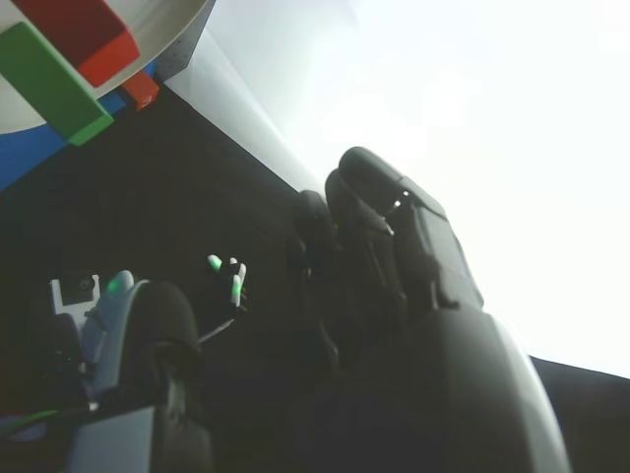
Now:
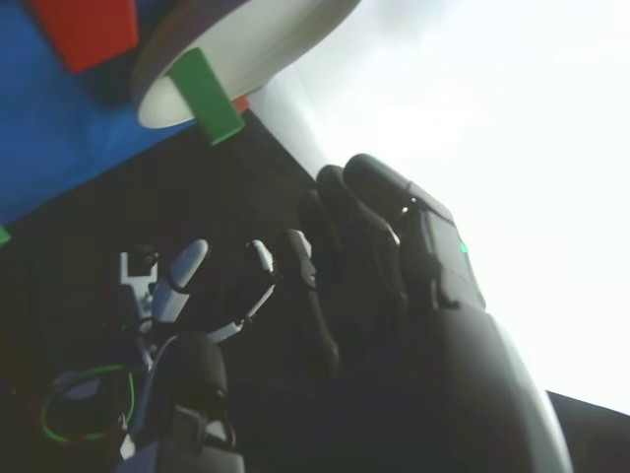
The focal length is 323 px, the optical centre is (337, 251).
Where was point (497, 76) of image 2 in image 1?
[439, 17]
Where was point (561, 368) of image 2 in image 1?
[549, 332]
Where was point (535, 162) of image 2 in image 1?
[495, 115]
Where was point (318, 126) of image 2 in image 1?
[256, 103]
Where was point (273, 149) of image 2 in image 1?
[211, 135]
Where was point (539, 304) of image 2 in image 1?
[519, 271]
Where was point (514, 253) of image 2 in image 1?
[485, 220]
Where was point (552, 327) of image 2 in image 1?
[535, 293]
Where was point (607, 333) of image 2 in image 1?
[593, 294]
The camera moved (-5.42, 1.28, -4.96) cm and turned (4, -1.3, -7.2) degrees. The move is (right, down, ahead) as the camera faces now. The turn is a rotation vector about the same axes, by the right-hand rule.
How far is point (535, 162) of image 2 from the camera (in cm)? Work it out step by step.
Match in image 1: (495, 115)
Lens distortion: small
With the camera's turn undone = (495, 115) rotated by (-4, 1.3, 7.2) degrees = (514, 160)
Parallax in x = 514 - 535 = -21 px
Pixels from centre = 514 - 337 = 177 px
Depth = (focal length · move right - pixels from centre · move ahead) / parallax = (323 · (-5.42) - 177 · (-4.96)) / (-21) = (-1750.66 - (-877.92)) / (-21) = -872.74 / (-21) = 41.6 cm
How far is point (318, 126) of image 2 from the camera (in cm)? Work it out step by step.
Match in image 1: (256, 103)
Lens distortion: small
With the camera's turn undone = (256, 103) rotated by (-4, 1.3, 7.2) degrees = (283, 122)
Parallax in x = 283 - 318 = -35 px
Pixels from centre = 283 - 337 = -54 px
Depth = (focal length · move right - pixels from centre · move ahead) / parallax = (323 · (-5.42) - (-54) · (-4.96)) / (-35) = (-1750.66 - 267.84) / (-35) = -2018.5 / (-35) = 57.7 cm
